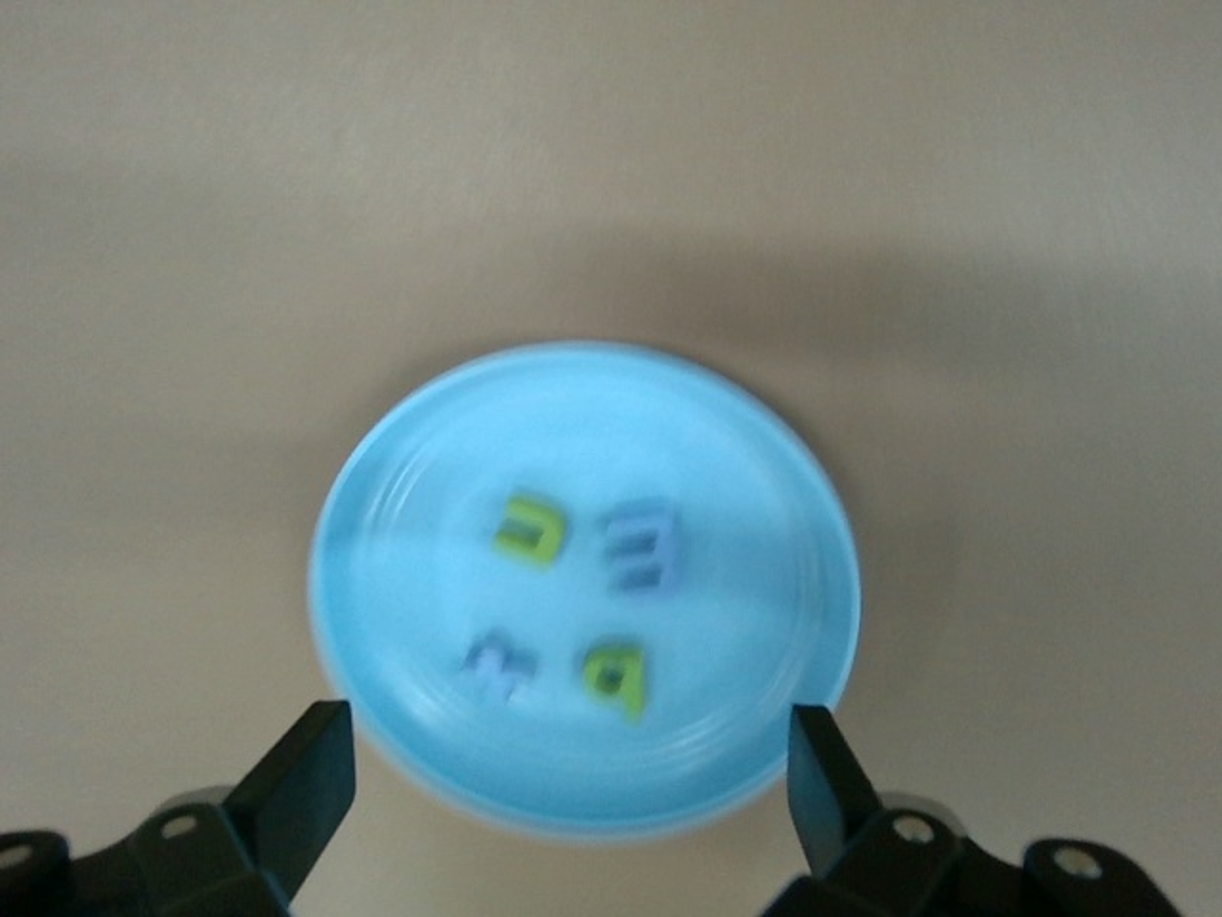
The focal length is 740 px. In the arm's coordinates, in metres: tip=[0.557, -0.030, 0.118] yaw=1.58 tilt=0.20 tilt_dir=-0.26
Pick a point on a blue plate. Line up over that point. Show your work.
Blue plate: pixel (583, 568)
Going straight down, the gripper lands at: (606, 540)
Error right in the picture: about -0.009 m
Error up in the picture: about -0.012 m
Picture right, in the arm's axes = (cos(yaw), sin(yaw)) = (cos(1.58), sin(1.58)) = (-0.009, 1.000)
Picture up, in the arm's axes = (-sin(yaw), cos(yaw)) = (-1.000, -0.009)
Move = error right * picture right + error up * picture up = -0.009 * (-0.009, 1.000) + (-0.012) * (-1.000, -0.009) = (0.012, -0.009) m
Target = tip + move = (0.557, -0.030) + (0.012, -0.009) = (0.569, -0.039) m
Distance to move = sqrt(0.012^2 + (-0.009)^2) = 0.015 m
Lined up before the move (within 0.02 m)? 0.015 < 0.02, so yes
